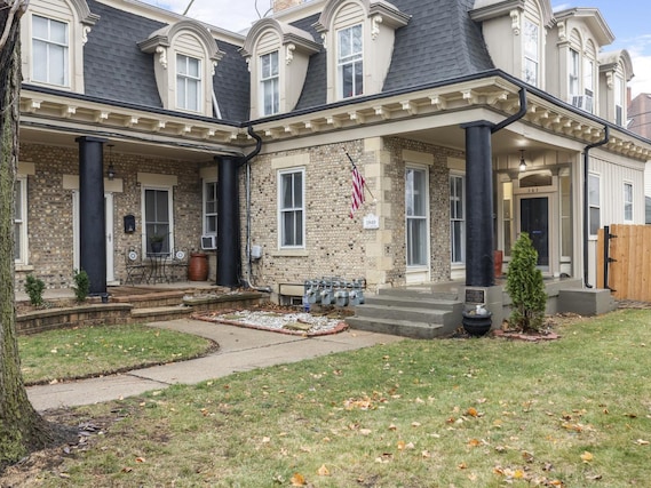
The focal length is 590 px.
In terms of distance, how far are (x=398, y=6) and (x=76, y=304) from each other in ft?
29.8

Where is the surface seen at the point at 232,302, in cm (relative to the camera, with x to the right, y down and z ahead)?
(-202, 127, 1278)

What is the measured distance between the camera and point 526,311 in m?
9.31

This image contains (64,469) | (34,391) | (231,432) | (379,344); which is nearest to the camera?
(64,469)

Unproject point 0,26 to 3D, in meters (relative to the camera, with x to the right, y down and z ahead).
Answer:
(-1.94, -1.30, 3.51)

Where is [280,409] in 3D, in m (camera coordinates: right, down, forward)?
(-0.40, 1.48, 5.25)

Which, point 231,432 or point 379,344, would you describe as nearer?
point 231,432

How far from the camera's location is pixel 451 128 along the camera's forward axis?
1123 centimetres

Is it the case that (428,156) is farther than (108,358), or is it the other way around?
(428,156)

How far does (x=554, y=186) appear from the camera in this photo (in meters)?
14.6

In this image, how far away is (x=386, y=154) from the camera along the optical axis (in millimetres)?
11634

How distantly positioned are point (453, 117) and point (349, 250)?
132 inches

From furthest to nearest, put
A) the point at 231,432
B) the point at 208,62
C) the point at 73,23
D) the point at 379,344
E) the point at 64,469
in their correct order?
1. the point at 208,62
2. the point at 73,23
3. the point at 379,344
4. the point at 231,432
5. the point at 64,469

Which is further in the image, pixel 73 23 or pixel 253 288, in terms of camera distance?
pixel 253 288

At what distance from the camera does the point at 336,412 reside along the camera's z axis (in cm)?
522

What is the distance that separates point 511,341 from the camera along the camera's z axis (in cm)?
893

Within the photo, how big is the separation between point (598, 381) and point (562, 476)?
2.75 metres

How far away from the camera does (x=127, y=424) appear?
475cm

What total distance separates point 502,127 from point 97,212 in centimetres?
777

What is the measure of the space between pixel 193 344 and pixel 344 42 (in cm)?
726

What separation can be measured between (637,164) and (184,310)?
44.4ft

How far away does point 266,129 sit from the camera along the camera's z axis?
13241 millimetres

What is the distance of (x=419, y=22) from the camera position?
39.8 ft
